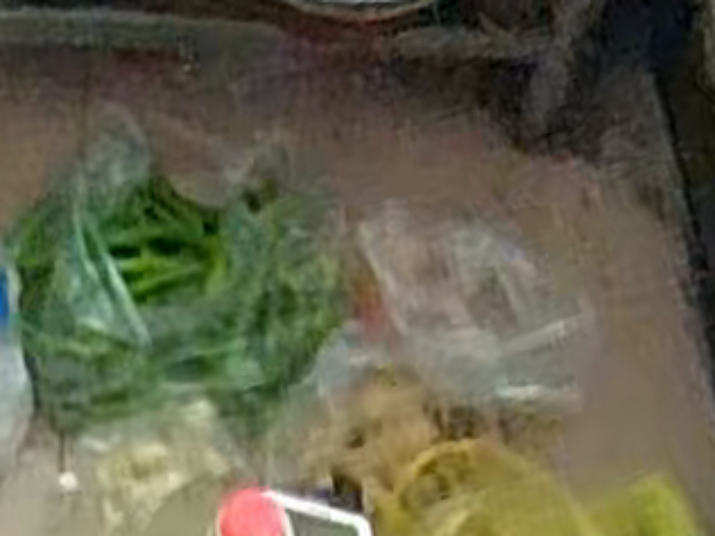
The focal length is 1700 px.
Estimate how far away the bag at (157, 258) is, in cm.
153.8
